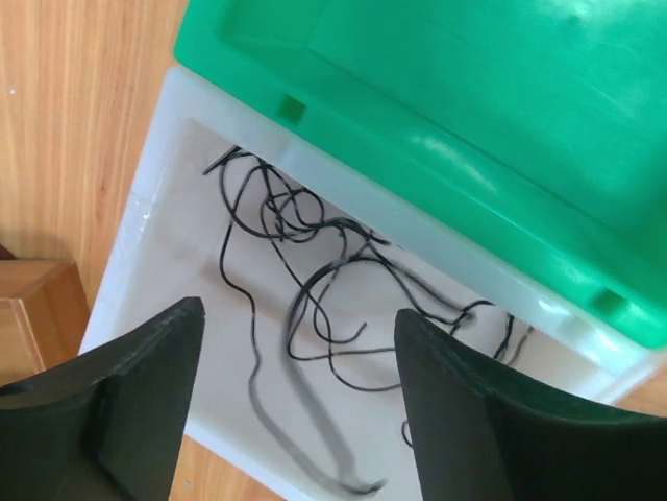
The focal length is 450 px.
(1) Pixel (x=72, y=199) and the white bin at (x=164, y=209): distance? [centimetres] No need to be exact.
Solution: They're about 13 centimetres apart.
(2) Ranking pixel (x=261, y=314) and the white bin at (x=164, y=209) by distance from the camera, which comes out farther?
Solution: Pixel (x=261, y=314) lies farther out.
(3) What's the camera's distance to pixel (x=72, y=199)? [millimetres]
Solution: Roughly 233 millimetres.
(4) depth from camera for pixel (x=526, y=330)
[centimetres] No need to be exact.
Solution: That's 20 centimetres.
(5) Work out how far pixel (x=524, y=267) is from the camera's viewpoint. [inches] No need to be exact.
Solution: 4 inches from the camera.
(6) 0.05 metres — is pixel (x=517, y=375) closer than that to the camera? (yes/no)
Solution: No
